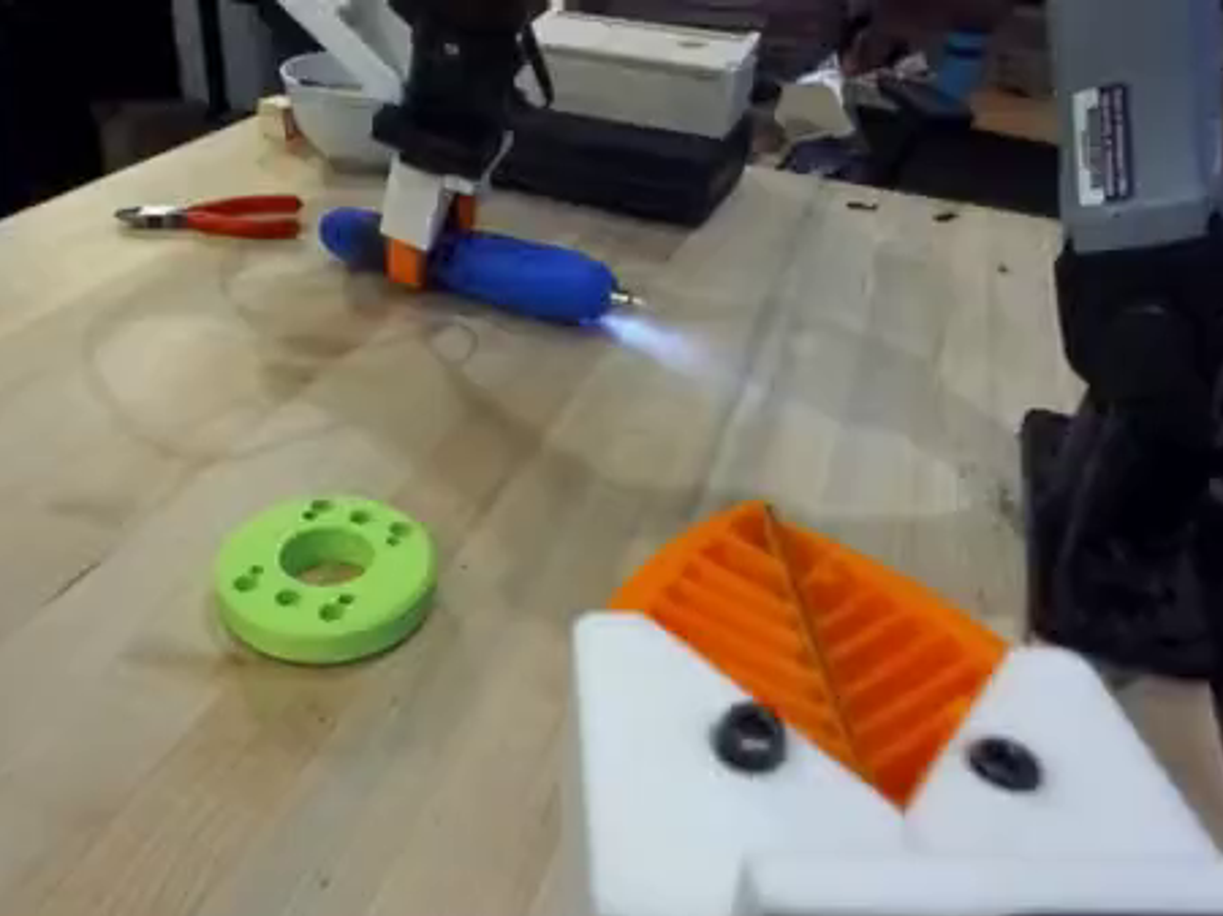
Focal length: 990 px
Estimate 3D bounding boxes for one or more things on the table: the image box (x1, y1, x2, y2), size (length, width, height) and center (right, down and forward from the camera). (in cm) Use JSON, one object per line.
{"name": "green plastic ring", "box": [215, 497, 438, 666], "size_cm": [8.4, 7.9, 2.2], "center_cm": [-11.5, 5.2, 39.3]}

